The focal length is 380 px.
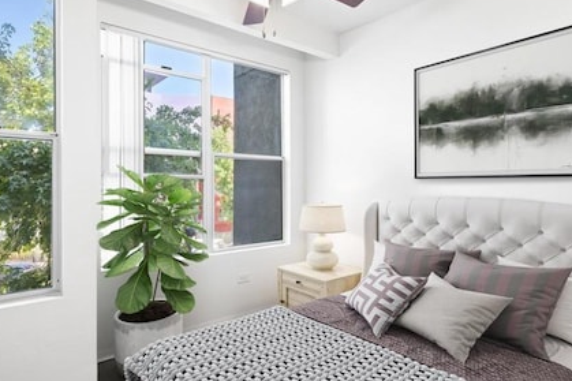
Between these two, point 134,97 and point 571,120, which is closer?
point 571,120

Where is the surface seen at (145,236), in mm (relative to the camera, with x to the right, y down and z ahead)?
(-993, 327, 2632)

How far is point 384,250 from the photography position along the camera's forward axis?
2858mm

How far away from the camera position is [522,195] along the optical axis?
8.53ft

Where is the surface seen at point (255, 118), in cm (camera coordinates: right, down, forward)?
(-31, -74, 388)

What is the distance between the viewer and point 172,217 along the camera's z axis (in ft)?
8.82

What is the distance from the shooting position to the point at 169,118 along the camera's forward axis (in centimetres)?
327

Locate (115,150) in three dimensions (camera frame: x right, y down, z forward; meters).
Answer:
(-1.35, -0.31, 2.95)

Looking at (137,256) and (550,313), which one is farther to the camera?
(137,256)

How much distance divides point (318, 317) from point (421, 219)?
47.5 inches

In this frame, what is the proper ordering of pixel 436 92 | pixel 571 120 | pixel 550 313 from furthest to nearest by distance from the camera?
pixel 436 92
pixel 571 120
pixel 550 313

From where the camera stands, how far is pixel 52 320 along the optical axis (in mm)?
2218

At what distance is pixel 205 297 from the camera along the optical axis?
11.0 feet

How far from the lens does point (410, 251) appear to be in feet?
8.72

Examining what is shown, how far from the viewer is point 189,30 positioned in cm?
324

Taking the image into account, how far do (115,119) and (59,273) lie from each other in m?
1.26

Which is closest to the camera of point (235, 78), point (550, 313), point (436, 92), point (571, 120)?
point (550, 313)

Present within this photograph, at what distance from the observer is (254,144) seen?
3863 mm

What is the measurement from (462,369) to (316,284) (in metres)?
1.61

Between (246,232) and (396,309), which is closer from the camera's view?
(396,309)

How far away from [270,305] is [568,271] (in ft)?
8.31

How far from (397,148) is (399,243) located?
85cm

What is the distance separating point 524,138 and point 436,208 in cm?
73
